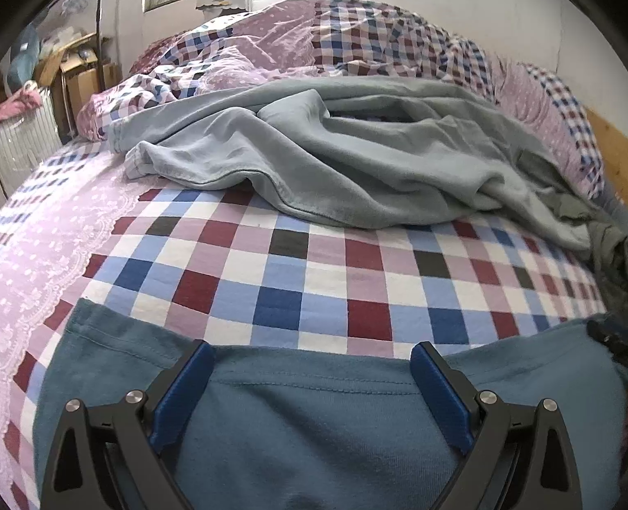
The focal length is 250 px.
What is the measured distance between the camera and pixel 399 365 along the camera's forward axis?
106mm

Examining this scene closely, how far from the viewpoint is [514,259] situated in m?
0.176

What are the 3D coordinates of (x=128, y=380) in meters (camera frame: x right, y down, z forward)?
(-0.085, 0.056, 0.081)

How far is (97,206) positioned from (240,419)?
262 millimetres

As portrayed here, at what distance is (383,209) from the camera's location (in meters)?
0.180

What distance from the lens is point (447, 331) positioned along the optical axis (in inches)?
5.00

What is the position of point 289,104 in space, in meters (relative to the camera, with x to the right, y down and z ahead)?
(-0.028, -0.178, 0.259)

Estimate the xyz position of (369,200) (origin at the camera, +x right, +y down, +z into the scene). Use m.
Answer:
(0.041, -0.041, 0.180)

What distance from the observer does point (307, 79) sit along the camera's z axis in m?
0.337

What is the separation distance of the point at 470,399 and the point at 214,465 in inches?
3.77

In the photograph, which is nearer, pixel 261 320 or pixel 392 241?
pixel 261 320

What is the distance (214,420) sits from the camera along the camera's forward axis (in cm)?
7.8

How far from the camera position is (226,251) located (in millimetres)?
155

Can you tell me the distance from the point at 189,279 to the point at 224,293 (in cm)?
2.5

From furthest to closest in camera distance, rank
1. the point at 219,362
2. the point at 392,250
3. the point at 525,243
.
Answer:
1. the point at 525,243
2. the point at 392,250
3. the point at 219,362

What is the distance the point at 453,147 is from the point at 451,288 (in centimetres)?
24.7

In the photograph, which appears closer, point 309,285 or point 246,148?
point 309,285

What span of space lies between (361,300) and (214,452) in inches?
4.24

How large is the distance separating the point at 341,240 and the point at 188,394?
13.2 centimetres

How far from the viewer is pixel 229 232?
0.552 feet

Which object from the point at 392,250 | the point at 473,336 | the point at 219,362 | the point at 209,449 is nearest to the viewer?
the point at 209,449

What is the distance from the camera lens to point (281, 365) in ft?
0.334

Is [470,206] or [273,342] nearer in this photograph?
[273,342]
